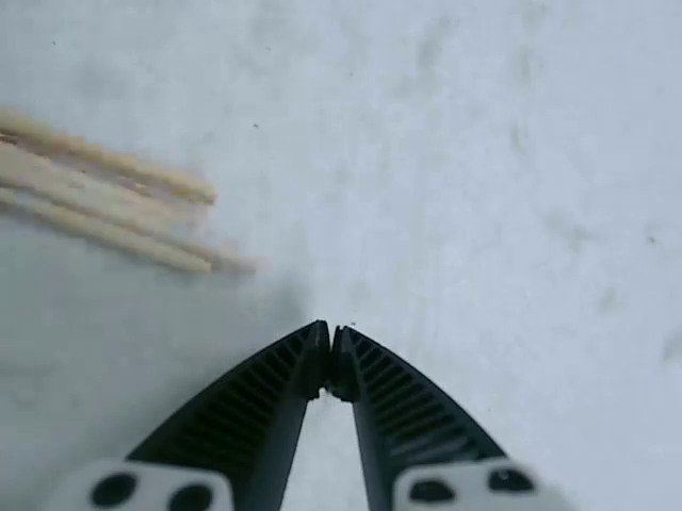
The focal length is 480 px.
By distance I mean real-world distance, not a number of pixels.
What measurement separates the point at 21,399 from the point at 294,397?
0.072 metres

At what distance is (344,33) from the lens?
0.491 ft

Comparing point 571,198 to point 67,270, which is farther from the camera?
point 571,198

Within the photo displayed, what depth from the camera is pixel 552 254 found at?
0.171 metres

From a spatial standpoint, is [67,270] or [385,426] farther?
[67,270]

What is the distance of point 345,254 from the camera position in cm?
14.7

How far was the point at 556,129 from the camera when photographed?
0.173 meters

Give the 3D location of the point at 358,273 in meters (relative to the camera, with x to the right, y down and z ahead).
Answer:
(0.007, 0.008, 0.148)

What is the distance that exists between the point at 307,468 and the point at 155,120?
0.108 metres

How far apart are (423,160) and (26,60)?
114 mm

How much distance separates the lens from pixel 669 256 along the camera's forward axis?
0.615 feet

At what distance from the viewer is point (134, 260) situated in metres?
0.130

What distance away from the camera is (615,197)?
0.590 ft

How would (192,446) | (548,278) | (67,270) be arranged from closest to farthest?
1. (192,446)
2. (67,270)
3. (548,278)

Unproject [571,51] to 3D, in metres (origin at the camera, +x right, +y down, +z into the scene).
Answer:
(0.086, -0.072, 0.177)

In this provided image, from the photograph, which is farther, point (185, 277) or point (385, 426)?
point (185, 277)

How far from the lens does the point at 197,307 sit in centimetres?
13.4

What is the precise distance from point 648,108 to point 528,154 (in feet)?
0.200

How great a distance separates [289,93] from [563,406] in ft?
0.460

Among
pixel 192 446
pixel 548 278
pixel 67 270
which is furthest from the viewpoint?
pixel 548 278

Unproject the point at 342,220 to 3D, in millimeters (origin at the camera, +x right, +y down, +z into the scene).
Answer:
(2, -8, 147)

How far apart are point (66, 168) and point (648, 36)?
0.212 meters

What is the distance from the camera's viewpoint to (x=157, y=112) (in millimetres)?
132
